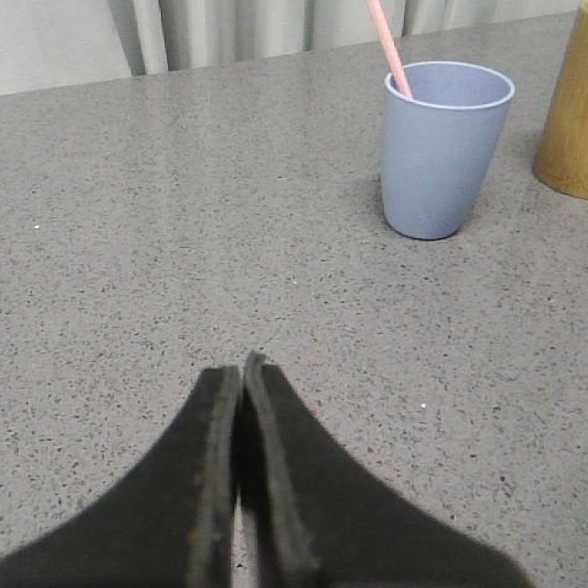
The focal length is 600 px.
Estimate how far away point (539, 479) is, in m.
0.28
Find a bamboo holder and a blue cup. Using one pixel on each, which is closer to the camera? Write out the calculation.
Bamboo holder: pixel (583, 161), depth ~ 44.9 cm
Blue cup: pixel (441, 134), depth ~ 36.6 cm
Comparison: 36.6 < 44.9
Closer: blue cup
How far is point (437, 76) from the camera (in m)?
0.41
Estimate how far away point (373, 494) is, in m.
0.07
